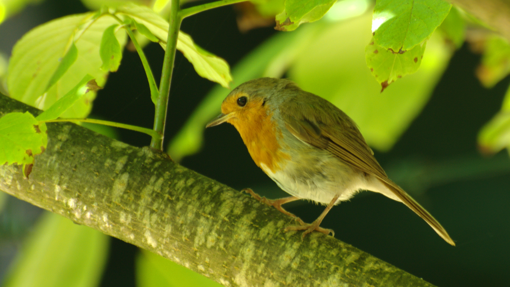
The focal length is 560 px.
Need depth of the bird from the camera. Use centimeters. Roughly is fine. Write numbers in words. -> Twenty-nine centimetres.
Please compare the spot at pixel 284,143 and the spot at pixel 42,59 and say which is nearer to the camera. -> The spot at pixel 42,59.
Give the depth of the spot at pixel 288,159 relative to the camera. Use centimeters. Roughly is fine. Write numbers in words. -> Twenty-eight centimetres.
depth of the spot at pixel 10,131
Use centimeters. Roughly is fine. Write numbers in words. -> Nineteen centimetres.
